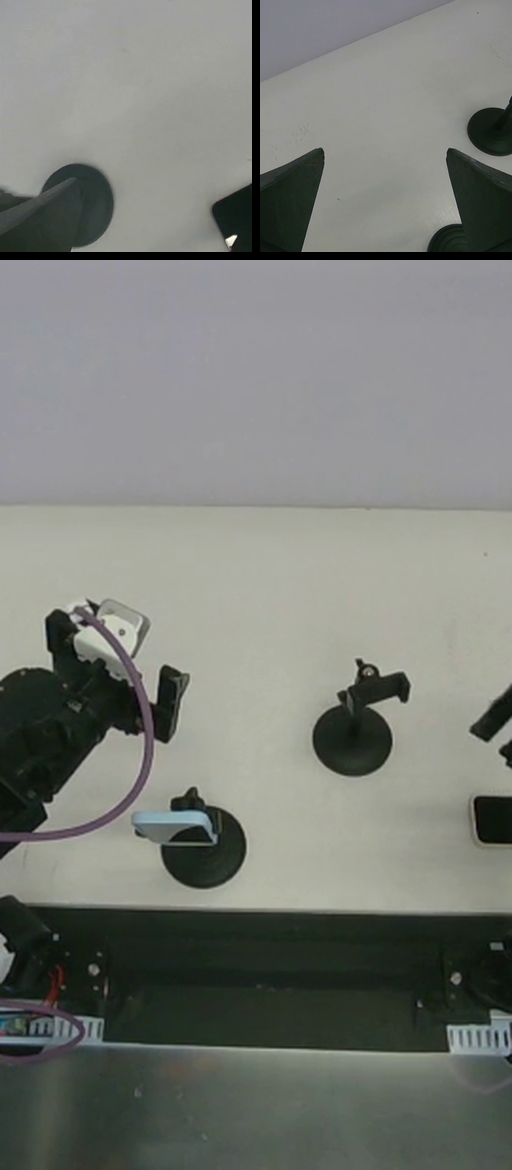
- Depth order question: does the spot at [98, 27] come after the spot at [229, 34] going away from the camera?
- yes
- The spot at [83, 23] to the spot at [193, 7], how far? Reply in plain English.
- Between the spot at [83, 23] and the spot at [193, 7], the distance is 18.1 cm.
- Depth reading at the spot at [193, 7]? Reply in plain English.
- In this image, the depth of the spot at [193, 7] is roughly 41.9 cm.
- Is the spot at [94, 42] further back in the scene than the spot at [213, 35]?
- yes
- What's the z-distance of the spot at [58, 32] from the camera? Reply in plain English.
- From the viewpoint of this photo, the spot at [58, 32] is 51.4 cm away.
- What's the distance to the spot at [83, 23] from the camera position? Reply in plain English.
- Along the camera's viewing axis, the spot at [83, 23] is 49.7 cm out.
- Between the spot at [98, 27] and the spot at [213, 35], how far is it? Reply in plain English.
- The estimated distance from the spot at [98, 27] to the spot at [213, 35] is 18.6 cm.
